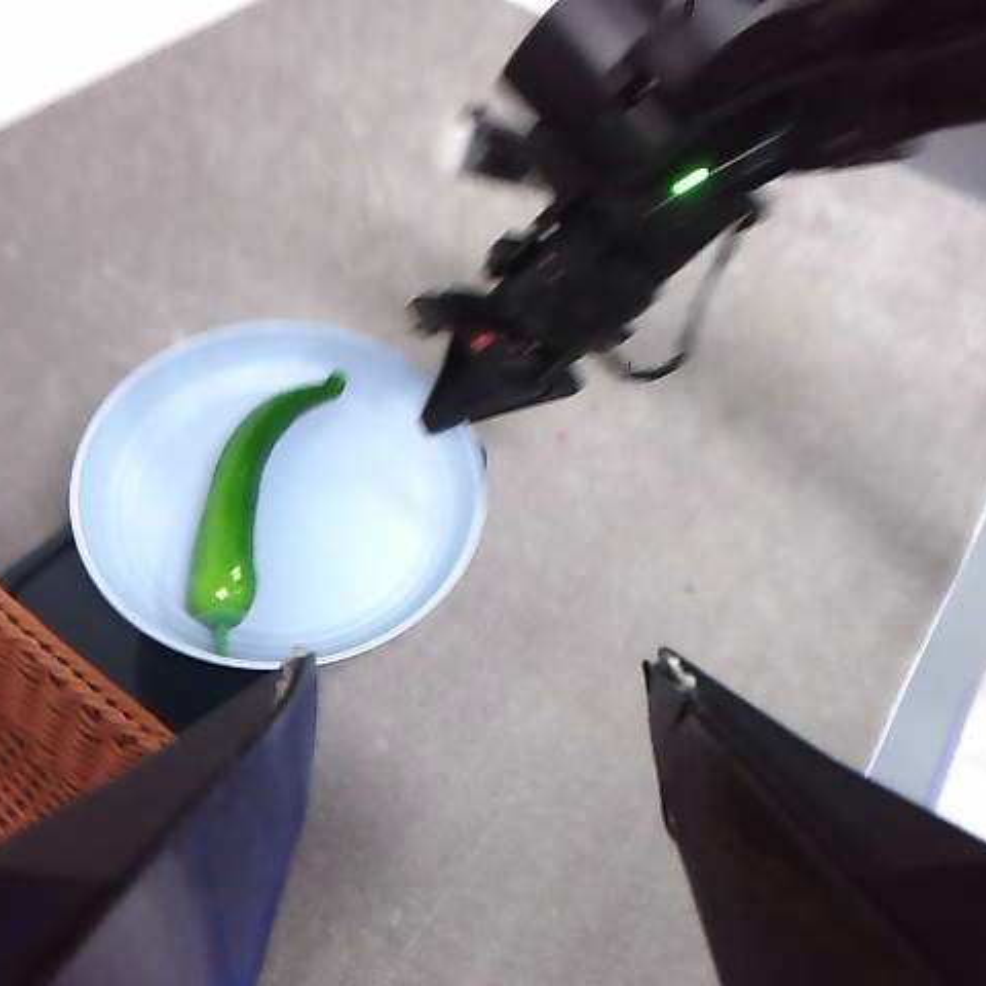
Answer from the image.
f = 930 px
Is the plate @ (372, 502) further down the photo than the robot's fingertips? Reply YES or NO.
NO.
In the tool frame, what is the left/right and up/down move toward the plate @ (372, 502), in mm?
Move the gripper 67 mm left and 126 mm down.
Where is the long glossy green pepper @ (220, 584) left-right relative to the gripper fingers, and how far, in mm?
I'd say 134 mm left.
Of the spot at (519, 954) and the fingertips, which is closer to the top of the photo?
The fingertips are closer to the top edge than the spot at (519, 954).
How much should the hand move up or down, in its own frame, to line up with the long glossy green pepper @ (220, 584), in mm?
You'd move 137 mm down.
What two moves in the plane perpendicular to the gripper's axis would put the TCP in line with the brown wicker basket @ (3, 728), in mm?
It's 233 mm left and 193 mm down.
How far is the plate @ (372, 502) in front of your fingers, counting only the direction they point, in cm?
I'd say 40.2 cm.
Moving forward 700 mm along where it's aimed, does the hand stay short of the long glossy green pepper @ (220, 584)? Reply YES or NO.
NO
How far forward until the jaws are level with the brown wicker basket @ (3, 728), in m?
0.270 m in the pointing direction.
